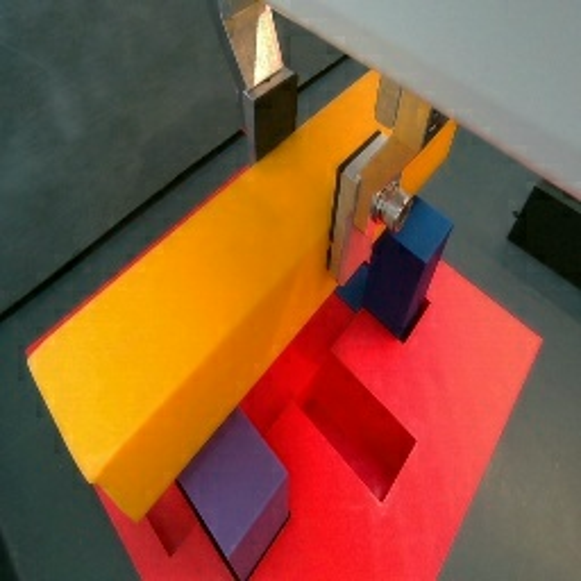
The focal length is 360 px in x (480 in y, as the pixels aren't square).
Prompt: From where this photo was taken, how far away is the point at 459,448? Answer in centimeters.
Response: 19.1 centimeters

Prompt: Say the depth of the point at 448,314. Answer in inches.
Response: 9.1 inches

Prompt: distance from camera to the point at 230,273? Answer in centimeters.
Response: 11.2 centimeters

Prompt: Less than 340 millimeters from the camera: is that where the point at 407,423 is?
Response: yes

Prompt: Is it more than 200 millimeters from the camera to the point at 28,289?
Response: yes

